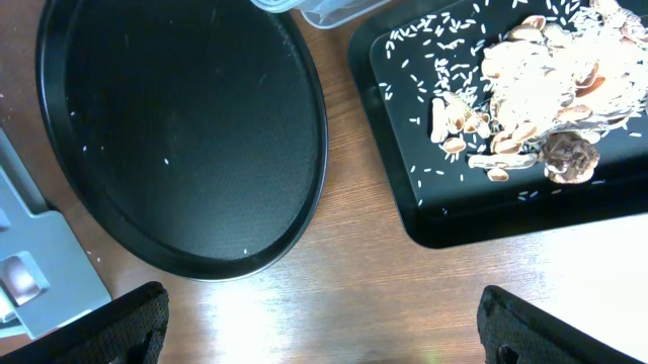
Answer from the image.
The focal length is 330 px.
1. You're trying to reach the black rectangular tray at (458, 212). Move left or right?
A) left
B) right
B)
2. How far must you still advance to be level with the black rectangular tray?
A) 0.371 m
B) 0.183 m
B)
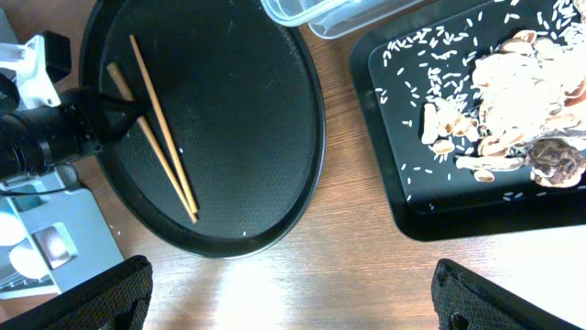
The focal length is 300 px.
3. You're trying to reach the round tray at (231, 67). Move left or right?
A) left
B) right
A)
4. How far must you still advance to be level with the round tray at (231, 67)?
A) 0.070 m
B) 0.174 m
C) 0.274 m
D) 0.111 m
C)
